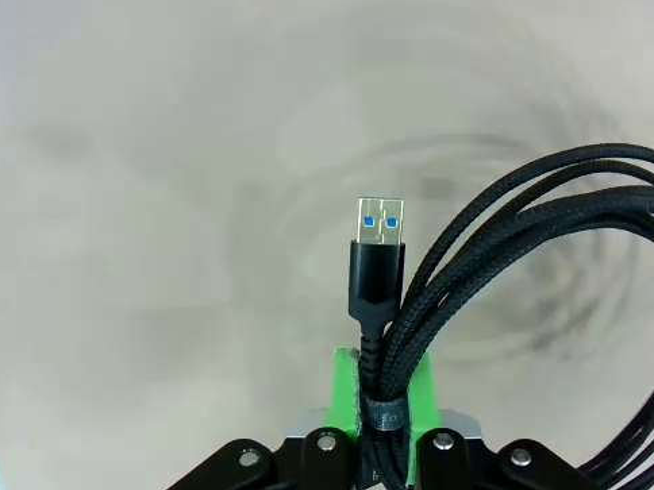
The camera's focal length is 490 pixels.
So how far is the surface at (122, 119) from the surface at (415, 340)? My estimate is 14 cm.
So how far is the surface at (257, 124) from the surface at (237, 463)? My estimate is 12 cm.
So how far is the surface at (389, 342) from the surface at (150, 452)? My estimate is 18 cm.
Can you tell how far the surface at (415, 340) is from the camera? Roughly 12 cm from the viewpoint.
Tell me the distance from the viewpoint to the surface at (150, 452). Maybe 24 cm.
